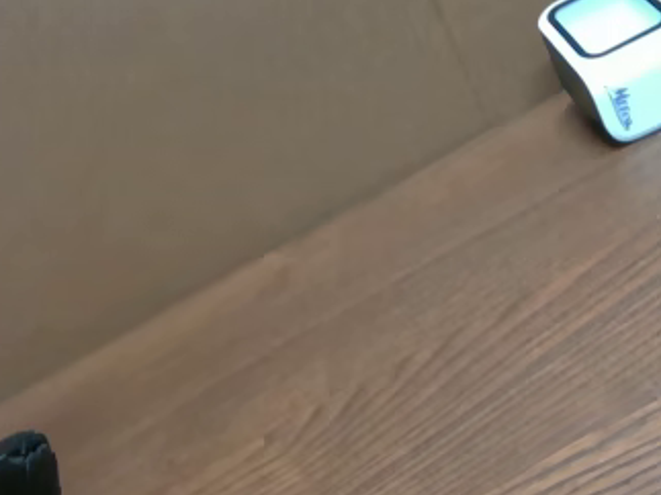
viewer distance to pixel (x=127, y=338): 647 mm
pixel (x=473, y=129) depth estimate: 624 mm
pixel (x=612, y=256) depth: 378 mm
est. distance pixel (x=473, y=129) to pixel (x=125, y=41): 317 mm
